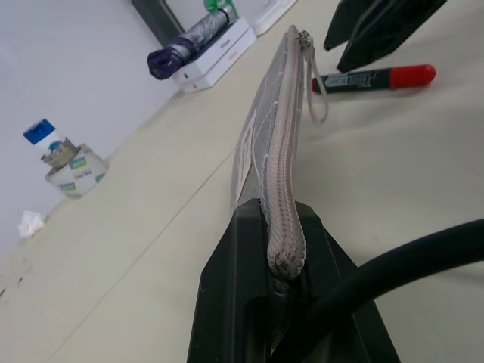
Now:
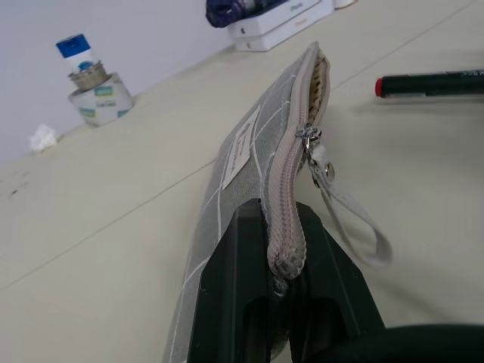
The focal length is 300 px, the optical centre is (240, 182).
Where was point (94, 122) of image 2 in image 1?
[76, 194]
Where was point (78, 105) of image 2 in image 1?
[56, 183]
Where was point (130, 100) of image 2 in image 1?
[103, 165]
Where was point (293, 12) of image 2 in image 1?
[224, 49]
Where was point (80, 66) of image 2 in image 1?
[50, 147]
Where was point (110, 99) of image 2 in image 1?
[85, 169]
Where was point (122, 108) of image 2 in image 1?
[98, 173]
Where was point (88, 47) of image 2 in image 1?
[53, 128]
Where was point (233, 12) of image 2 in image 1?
[173, 63]
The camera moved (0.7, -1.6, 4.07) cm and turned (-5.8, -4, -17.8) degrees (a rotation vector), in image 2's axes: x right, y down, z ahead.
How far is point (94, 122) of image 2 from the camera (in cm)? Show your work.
Match in image 1: (76, 194)
Lens distortion: small
Corrected for the turn = (76, 194) rotated by (5.8, 4, 17.8) degrees = (109, 118)
Parallax in x = 109 - 94 = 15 px
Pixels from centre = 109 - 240 = -131 px
Depth = (focal length · move right - pixels from centre · move ahead) / parallax = (300 · 0.7 - (-131) · 4.07) / 15 = (210 - (-533.17)) / 15 = 743.17 / 15 = 49.5 cm
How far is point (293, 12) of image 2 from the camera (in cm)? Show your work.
Match in image 1: (224, 49)
Lens distortion: small
Corrected for the turn = (224, 49) rotated by (5.8, 4, 17.8) degrees = (293, 16)
Parallax in y = 16 - 12 = 4 px, too small to triangulate
Estimated depth ≈ 49.3 cm
